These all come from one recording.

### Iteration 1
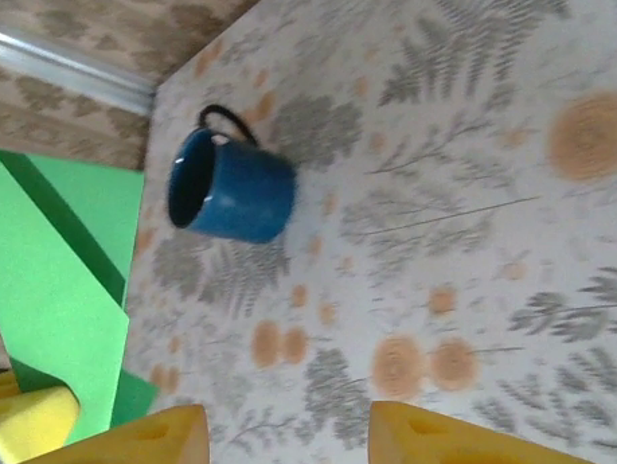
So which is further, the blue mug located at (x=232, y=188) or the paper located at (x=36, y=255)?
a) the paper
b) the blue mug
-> b

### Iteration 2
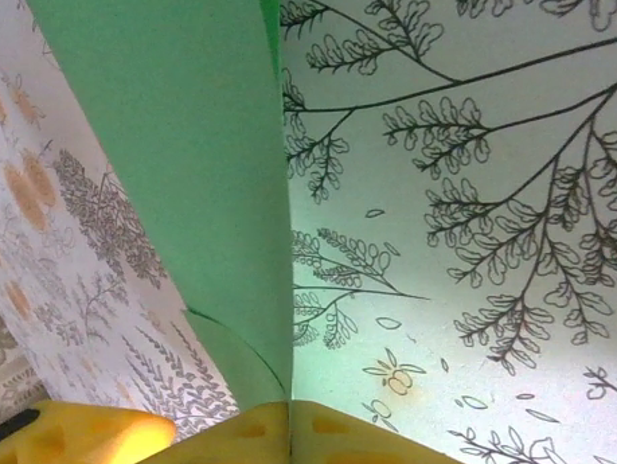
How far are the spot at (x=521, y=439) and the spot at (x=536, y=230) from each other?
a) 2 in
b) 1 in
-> a

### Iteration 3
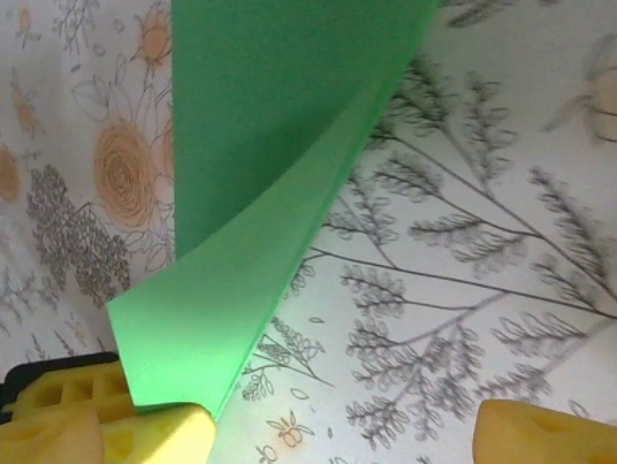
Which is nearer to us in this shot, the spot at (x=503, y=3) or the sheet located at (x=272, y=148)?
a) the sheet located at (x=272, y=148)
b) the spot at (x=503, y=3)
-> b
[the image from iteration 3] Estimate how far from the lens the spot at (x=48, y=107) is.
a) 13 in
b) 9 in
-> b
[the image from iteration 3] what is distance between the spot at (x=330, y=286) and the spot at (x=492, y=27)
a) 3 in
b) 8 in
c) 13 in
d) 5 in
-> a

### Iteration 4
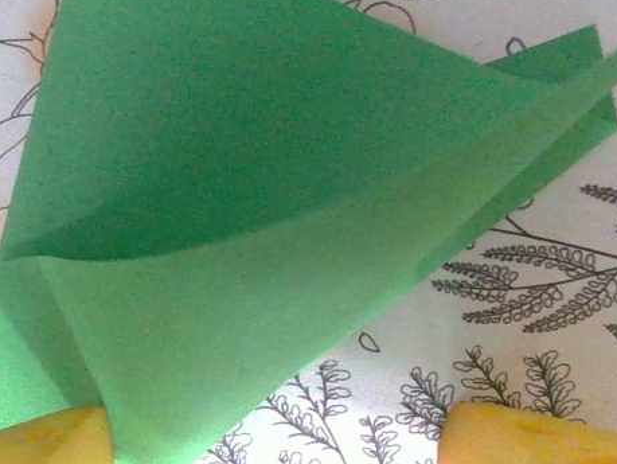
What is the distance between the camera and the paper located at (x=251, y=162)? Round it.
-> 3 in
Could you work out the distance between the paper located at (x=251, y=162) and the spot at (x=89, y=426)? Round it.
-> 2 in
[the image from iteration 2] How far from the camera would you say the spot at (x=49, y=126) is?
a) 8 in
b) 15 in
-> a

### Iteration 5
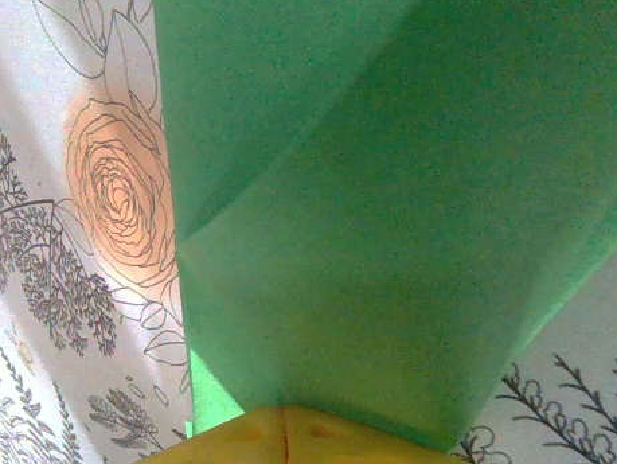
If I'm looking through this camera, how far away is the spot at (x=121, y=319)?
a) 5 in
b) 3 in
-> a
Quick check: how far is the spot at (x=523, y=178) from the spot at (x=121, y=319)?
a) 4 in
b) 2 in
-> a
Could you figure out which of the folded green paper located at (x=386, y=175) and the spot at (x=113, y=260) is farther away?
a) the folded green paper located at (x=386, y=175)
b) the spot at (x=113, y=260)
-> b
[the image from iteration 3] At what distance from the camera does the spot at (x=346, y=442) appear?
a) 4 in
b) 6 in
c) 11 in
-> b
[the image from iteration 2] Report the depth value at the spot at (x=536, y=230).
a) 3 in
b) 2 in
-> a
